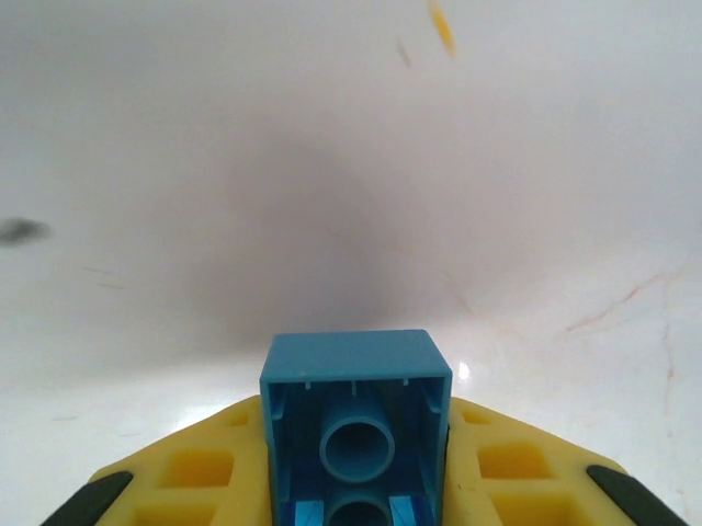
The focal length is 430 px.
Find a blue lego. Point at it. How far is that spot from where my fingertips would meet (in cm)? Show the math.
Where the fingertips would meet: at (358, 422), depth ≈ 9.4 cm
Blue lego: at (357, 400), depth ≈ 7.1 cm
Forward = object depth - fingertip depth = 7.1 - 9.4 = -2.3 cm
Right of the fingertips ≈ -0.1 cm
Down from the fingertips ≈ -1.2 cm
Straight-line distance = √(forward² + right² + down²) = √((-2.3)² + (-0.1)² + (-1.2)²) = 2.6 cm
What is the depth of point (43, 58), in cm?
10.0
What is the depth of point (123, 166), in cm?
10.7
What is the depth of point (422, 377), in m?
0.067
